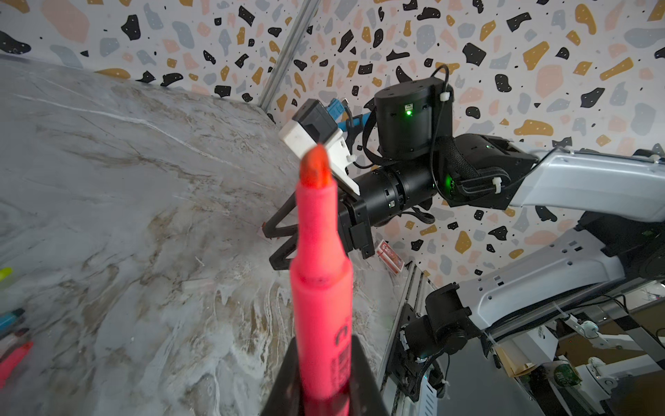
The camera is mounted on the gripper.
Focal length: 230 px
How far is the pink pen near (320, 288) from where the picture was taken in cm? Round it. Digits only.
5
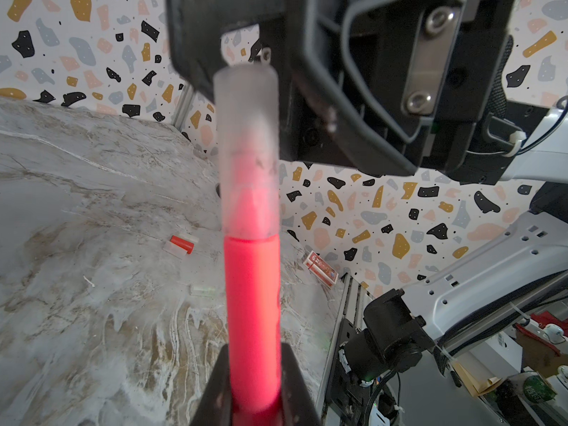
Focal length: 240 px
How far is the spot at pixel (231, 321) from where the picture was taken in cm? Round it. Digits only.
6
